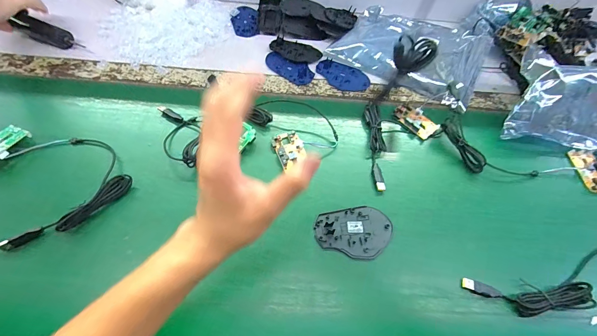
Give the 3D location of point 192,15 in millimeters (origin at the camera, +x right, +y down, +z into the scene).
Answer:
(-235, -337, 636)

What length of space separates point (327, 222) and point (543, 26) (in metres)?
0.677

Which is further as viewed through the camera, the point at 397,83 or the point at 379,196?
the point at 397,83

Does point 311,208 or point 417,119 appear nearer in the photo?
point 311,208

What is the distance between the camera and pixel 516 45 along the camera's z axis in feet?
2.101

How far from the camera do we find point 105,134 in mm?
478

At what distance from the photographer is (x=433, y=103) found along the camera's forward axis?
563 millimetres

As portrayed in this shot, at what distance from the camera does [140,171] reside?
44.9 cm

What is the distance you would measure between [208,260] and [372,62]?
1.678ft

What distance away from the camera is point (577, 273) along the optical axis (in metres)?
0.423

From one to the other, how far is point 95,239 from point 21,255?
0.080m

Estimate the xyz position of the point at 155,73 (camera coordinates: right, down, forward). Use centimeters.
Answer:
(-27.2, -17.9, 54.8)

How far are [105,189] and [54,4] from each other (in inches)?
20.92

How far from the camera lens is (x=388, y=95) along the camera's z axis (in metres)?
0.557

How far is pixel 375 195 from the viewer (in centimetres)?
44.6

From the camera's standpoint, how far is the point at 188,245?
24.1 centimetres

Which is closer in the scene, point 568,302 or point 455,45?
point 568,302

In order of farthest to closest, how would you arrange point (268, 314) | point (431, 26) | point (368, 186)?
1. point (431, 26)
2. point (368, 186)
3. point (268, 314)

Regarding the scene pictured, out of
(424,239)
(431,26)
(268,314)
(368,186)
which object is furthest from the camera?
(431,26)

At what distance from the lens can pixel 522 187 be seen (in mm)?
479

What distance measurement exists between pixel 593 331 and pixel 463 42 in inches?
21.35

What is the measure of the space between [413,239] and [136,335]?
346 mm

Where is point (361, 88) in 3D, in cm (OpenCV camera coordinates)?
(12.3, -15.7, 56.5)
